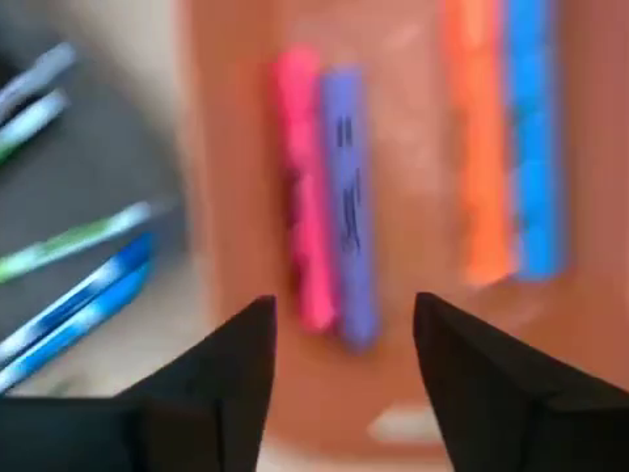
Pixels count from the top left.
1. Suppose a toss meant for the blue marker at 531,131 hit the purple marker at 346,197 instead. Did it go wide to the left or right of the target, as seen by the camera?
left
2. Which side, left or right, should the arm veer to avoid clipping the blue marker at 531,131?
left
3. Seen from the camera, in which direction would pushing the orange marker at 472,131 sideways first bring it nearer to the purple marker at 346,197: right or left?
left
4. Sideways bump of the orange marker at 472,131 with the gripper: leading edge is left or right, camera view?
right
